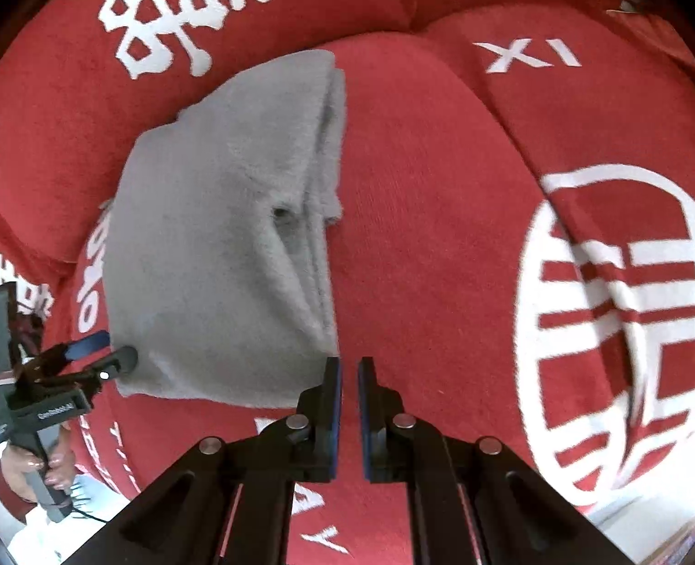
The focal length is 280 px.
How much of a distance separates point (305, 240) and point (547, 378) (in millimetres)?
150

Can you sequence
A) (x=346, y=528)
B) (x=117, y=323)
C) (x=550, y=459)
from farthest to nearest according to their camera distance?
(x=117, y=323) > (x=346, y=528) > (x=550, y=459)

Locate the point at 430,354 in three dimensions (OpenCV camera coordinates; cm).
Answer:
(4.1, 3.5, 13.2)

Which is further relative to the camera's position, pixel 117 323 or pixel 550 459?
pixel 117 323

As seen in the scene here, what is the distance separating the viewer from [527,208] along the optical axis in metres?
0.136

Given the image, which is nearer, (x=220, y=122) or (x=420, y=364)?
(x=420, y=364)

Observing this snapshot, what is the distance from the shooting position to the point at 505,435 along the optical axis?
0.113m

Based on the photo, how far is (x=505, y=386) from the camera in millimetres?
119

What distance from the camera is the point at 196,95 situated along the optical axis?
22.5cm

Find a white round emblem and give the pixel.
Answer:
(630,331)

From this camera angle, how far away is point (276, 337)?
138 mm

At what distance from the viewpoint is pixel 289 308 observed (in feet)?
0.451

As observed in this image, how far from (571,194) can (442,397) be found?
146 millimetres

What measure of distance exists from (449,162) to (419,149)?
2.1cm

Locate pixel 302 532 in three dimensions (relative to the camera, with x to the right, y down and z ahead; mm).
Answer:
(-34, 184, 146)

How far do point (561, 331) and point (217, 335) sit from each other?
19.0cm

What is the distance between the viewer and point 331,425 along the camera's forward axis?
0.246ft

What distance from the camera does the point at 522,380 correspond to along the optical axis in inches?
4.64
